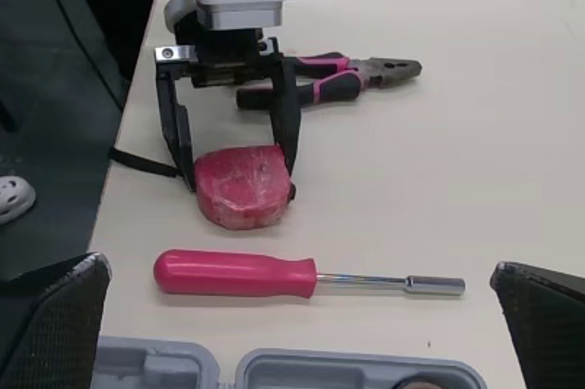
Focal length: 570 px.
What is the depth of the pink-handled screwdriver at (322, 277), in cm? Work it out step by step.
Real span ≈ 17.2 cm
Endpoints: (153, 270), (464, 283)
Span in pixels = √((464 − 153)² + (283 − 270)²) = 311 px
Distance from the camera = focal length × real span / span in pixels = 570 × 17.2 / 311 = 31.5 cm
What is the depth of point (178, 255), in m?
0.30
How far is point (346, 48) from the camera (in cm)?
47.5
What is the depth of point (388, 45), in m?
0.48
